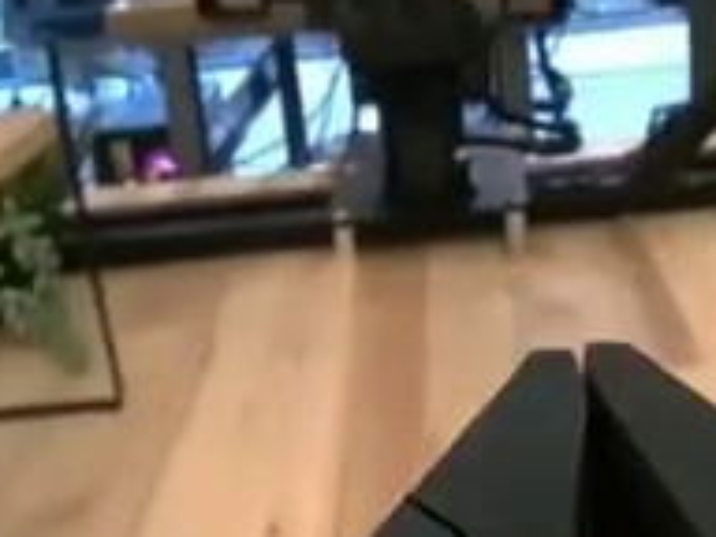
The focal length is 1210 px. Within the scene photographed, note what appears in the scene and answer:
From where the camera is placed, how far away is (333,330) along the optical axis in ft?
2.129

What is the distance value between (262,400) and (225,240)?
21.9 centimetres

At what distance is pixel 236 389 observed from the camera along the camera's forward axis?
0.595 metres

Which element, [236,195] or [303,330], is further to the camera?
[236,195]

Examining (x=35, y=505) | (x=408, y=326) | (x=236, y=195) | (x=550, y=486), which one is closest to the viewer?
(x=550, y=486)

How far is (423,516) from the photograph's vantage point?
73mm

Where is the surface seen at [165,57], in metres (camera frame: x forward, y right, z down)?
(2.107, -0.328, -0.367)

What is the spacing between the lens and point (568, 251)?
2.342 feet

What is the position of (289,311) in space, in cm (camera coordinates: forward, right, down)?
(68.1, -3.7, 2.3)

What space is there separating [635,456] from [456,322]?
0.557 meters

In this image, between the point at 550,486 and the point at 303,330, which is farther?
the point at 303,330

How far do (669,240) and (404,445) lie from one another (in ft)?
0.880

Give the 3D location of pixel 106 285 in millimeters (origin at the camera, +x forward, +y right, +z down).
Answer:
(759, -152, 9)

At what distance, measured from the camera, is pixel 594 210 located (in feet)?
2.501

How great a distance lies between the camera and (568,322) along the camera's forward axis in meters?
0.621

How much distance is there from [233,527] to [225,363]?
15.5cm

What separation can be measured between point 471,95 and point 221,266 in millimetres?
190

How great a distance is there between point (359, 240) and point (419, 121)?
3.30 inches

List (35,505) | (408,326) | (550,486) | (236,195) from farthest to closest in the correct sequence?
(236,195)
(408,326)
(35,505)
(550,486)

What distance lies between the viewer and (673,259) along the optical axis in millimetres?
687

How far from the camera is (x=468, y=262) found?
2.365ft

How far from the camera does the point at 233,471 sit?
1.708ft
